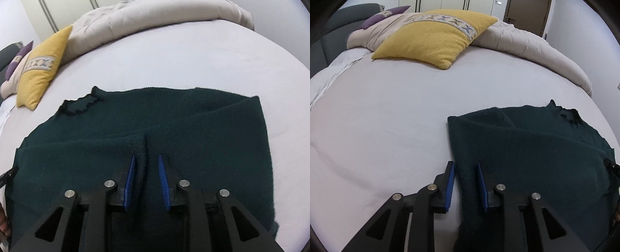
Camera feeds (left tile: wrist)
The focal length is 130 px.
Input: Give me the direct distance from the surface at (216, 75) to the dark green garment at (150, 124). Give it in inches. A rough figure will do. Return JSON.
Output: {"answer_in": 6}
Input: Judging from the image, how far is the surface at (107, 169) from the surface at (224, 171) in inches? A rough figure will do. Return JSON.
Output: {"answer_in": 5}
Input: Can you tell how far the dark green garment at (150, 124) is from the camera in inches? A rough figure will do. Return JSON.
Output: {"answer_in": 6}
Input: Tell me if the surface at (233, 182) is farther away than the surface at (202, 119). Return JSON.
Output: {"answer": false}
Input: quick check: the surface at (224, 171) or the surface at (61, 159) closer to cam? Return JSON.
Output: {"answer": "surface at (224, 171)"}
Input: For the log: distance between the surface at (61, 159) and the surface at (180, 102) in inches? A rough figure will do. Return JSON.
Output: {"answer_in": 7}
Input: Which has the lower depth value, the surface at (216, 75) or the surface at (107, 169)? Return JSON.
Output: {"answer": "surface at (107, 169)"}
